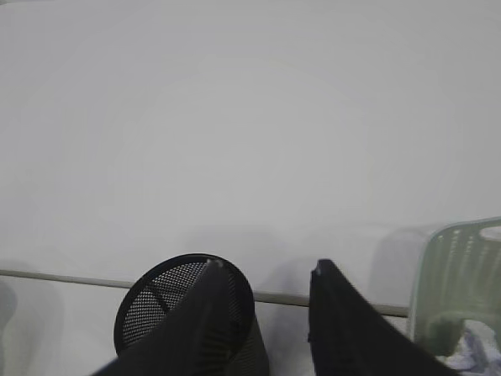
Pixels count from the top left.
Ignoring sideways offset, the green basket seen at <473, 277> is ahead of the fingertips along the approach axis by 15.0 cm.
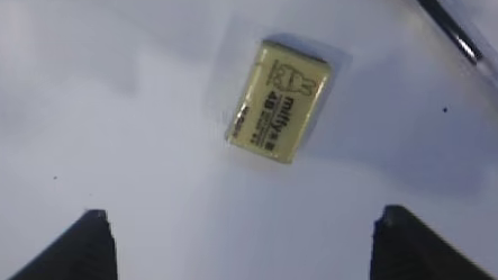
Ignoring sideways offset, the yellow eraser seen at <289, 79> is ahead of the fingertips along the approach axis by 4.8 cm.
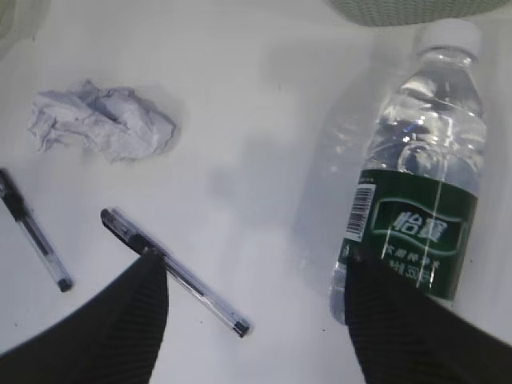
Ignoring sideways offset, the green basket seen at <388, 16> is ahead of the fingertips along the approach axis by 18.1 cm.
